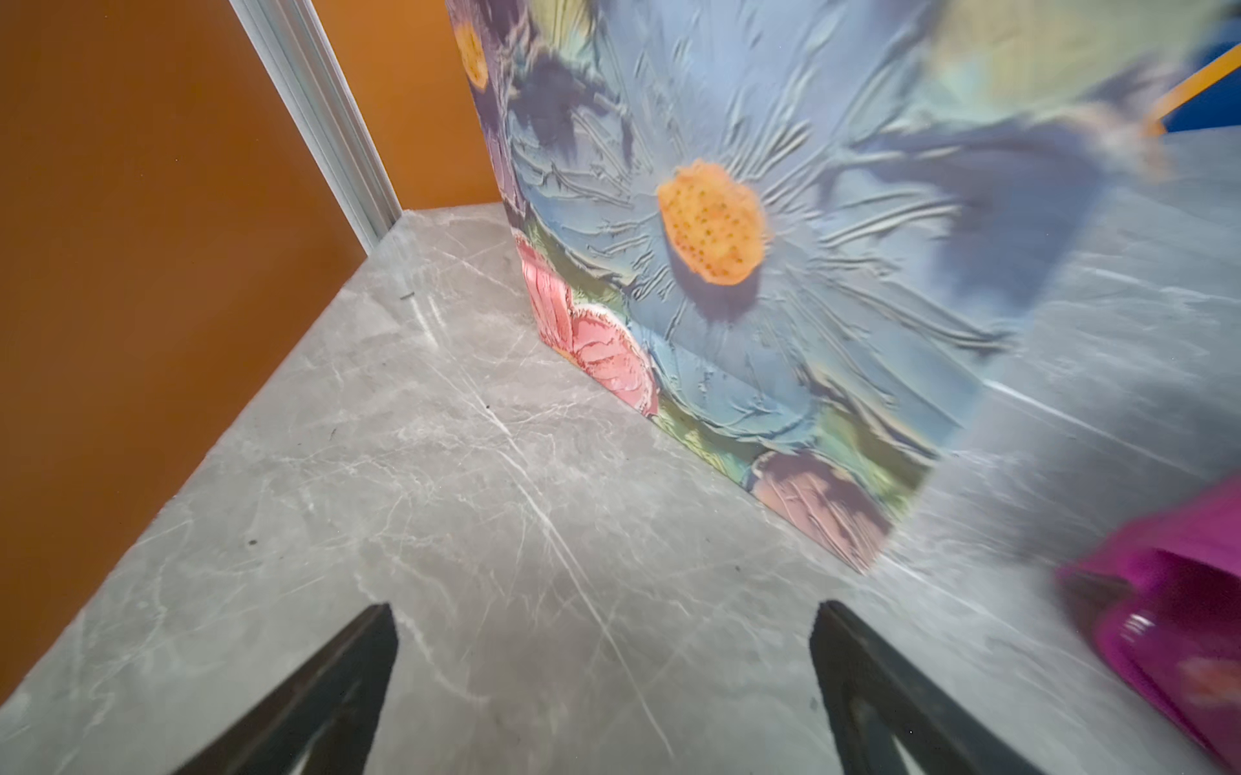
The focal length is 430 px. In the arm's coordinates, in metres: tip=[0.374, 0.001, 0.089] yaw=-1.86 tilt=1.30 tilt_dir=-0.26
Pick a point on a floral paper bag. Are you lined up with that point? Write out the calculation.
Floral paper bag: at (799, 186)
Going straight down, the gripper lands at: (634, 715)
Error right in the picture ≈ 0.051 m
Error up in the picture ≈ 0.066 m
Picture right, in the arm's axes = (cos(yaw), sin(yaw)) = (cos(-1.86), sin(-1.86)) = (-0.285, -0.958)
Picture up, in the arm's axes = (-sin(yaw), cos(yaw)) = (0.958, -0.285)
Move = error right × picture right + error up × picture up = 0.051 × (-0.285, -0.958) + 0.066 × (0.958, -0.285) = (0.049, -0.068) m
New position = tip + move = (0.374, 0.001) + (0.049, -0.068) = (0.423, -0.067) m
Distance to move = √(0.049² + (-0.068)²) = 0.084 m
Lined up (within 0.02 m)? 0.084 ≥ 0.02, so no
